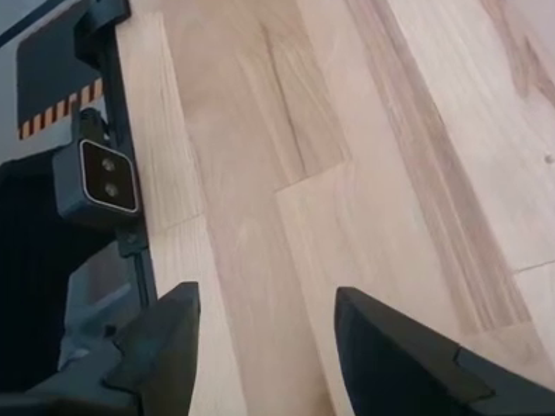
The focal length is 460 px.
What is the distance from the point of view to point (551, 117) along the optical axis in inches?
8.59

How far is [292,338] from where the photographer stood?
237 mm

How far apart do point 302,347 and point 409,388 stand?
0.166 m

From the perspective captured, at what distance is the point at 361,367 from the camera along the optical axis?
9.0cm

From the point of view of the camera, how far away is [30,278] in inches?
26.15

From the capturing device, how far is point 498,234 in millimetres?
214

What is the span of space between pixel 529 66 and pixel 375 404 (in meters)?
0.201

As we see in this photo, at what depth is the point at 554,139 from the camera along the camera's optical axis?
0.706 ft

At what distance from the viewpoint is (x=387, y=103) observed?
0.250m

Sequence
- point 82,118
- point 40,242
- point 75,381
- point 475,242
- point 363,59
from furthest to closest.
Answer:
point 40,242
point 82,118
point 363,59
point 475,242
point 75,381

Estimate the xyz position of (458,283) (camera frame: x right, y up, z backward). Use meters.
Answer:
(0.081, -0.034, -0.215)

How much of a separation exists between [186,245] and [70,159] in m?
0.086

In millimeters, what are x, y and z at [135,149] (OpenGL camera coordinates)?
(-100, 41, -312)

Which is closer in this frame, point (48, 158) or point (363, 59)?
point (363, 59)

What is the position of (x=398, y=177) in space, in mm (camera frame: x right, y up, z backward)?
(60, 15, -238)

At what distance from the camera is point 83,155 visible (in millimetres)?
261

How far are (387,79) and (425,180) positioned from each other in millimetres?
61

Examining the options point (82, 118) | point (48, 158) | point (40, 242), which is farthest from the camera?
point (48, 158)

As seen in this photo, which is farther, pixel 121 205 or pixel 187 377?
pixel 121 205

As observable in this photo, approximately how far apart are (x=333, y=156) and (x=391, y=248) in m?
0.059

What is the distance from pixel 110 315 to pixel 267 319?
40.67 inches

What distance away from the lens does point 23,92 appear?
5.657 ft

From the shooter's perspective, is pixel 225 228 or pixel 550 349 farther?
pixel 225 228
